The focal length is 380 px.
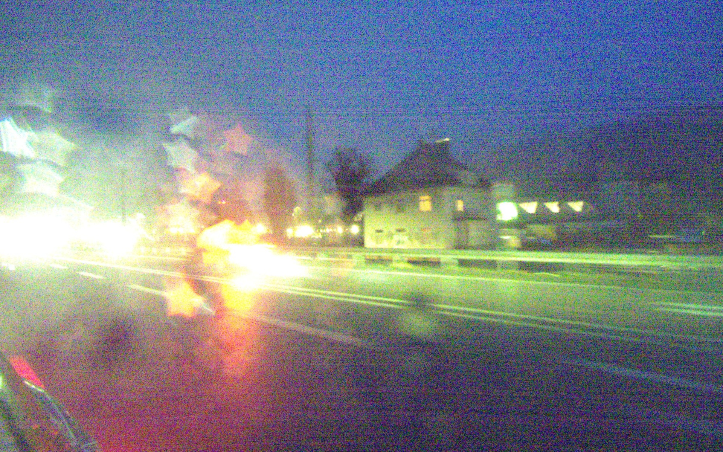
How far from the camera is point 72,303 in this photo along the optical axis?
27.3 ft

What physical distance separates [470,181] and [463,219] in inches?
274

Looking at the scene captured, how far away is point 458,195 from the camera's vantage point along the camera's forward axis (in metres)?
42.9

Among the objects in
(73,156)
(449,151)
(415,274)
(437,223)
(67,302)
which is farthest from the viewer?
(449,151)

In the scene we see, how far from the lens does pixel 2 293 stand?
10070 mm

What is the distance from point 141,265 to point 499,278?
55.3ft

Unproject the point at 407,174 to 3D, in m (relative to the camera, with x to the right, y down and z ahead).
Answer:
(6.30, -5.98, 45.92)

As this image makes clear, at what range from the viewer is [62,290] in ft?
34.4

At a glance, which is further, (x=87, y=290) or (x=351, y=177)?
(x=351, y=177)

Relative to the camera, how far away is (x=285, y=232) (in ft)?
202

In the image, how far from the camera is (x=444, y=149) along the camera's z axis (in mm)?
51130

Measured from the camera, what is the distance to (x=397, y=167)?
48.7 meters

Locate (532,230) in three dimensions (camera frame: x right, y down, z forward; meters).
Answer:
(34.23, 1.02, 72.69)

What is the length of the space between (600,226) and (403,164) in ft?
156

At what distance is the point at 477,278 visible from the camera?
11481 millimetres

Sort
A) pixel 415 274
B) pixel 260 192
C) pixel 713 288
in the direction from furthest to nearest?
1. pixel 260 192
2. pixel 415 274
3. pixel 713 288

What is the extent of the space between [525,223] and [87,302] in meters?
77.0

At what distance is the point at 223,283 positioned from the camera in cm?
1122

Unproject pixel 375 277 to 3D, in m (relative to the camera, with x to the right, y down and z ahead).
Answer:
(0.61, 1.61, 11.75)

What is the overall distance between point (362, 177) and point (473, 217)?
3299 centimetres

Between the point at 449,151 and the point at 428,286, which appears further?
the point at 449,151

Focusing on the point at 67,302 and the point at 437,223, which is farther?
the point at 437,223

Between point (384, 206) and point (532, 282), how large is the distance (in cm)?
3609
